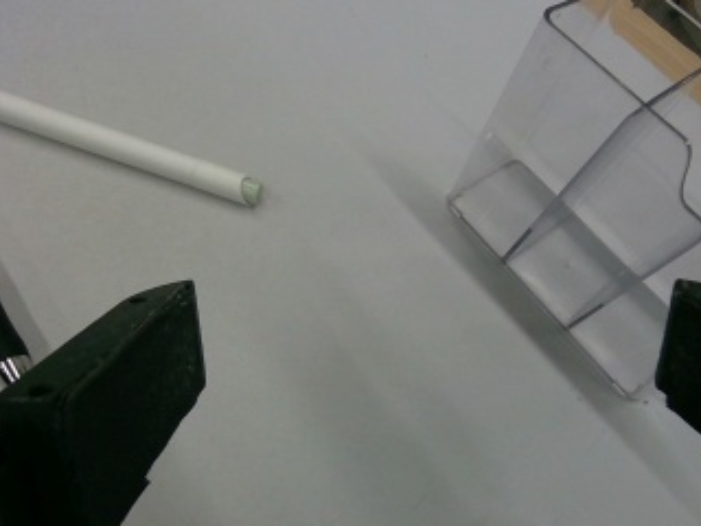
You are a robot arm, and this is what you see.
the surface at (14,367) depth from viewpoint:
6.5 in
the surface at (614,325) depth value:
8.5 in
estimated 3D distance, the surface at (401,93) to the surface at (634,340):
6.9 in
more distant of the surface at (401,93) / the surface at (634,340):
The surface at (401,93)
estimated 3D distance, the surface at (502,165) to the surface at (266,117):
4.8 in
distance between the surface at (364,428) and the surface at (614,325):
5.1 in
